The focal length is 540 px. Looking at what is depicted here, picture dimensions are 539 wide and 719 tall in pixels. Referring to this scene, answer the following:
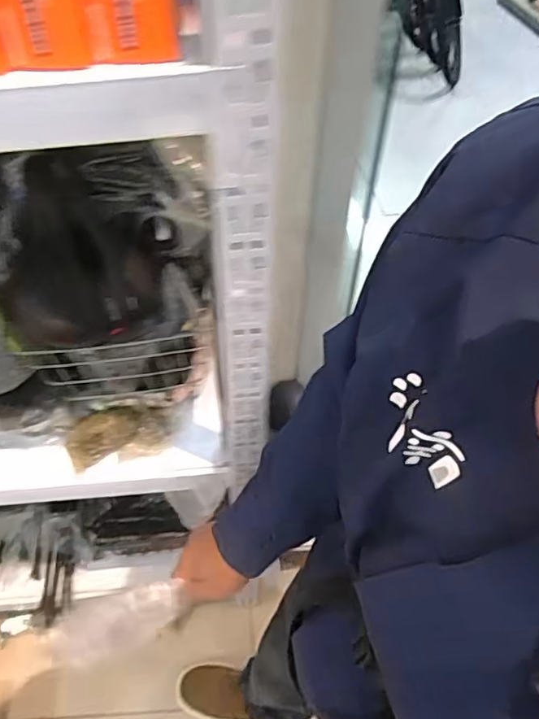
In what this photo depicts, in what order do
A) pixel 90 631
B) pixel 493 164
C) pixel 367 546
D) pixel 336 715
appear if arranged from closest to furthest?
pixel 493 164 < pixel 367 546 < pixel 336 715 < pixel 90 631

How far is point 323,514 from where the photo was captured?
1.867 ft

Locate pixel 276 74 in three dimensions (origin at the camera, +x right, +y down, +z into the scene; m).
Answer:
(0.004, -0.195, 0.352)

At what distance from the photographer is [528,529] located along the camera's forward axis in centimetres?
23.9

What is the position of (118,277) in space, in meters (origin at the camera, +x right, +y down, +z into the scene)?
(-0.189, -0.103, 0.648)

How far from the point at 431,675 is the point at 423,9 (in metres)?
2.819

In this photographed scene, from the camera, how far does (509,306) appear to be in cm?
23.5

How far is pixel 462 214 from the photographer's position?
269 mm

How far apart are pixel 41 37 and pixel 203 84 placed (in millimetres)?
112

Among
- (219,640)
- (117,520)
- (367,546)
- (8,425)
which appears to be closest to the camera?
(367,546)

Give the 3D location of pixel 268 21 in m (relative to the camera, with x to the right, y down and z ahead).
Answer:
(-0.001, -0.217, 0.326)

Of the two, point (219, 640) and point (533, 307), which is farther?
point (219, 640)

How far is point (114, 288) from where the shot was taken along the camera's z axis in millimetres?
645

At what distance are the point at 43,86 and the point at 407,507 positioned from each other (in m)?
0.354

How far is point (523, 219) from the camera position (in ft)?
0.787

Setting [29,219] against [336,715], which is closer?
[336,715]

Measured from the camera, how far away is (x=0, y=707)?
120.9cm

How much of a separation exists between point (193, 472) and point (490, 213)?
0.645 m

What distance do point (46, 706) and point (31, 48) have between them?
1352 mm

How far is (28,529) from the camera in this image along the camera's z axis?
3.950 feet

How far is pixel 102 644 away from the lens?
0.631 m

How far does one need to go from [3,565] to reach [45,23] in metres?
1.172
